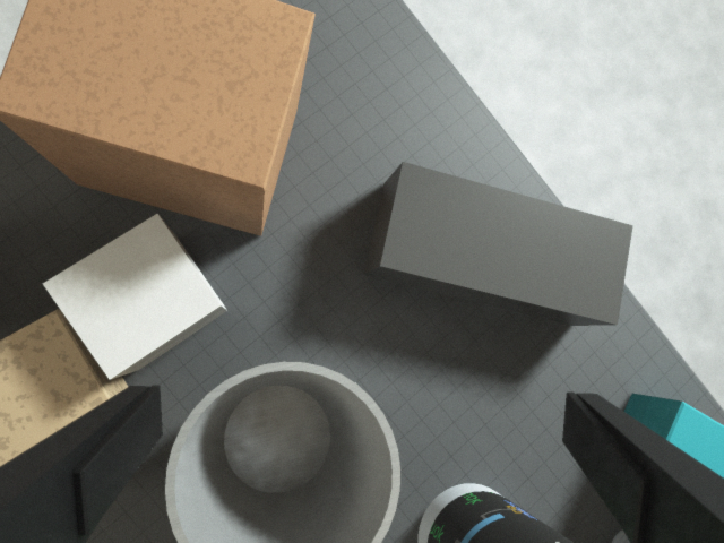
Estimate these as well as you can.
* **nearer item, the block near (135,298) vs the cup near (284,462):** The block
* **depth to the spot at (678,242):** 1216 millimetres
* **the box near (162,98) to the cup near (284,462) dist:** 170 millimetres
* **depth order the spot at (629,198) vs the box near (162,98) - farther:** The spot at (629,198)
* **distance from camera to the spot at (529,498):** 298 millimetres
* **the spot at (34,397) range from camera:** 227 millimetres
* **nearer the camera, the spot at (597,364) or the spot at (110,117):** The spot at (110,117)
